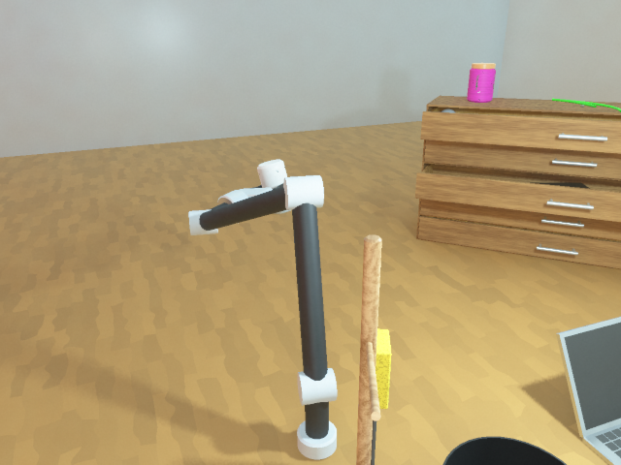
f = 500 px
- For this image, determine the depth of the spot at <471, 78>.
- 1.59m
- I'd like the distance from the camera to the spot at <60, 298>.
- 1.39m
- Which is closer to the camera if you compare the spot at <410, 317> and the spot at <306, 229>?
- the spot at <306, 229>
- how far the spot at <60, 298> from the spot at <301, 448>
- 0.88m
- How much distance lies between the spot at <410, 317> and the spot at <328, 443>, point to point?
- 0.51m
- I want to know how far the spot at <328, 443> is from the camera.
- 0.86m
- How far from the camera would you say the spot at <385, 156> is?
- 2.89m
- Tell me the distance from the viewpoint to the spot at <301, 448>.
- 0.87m
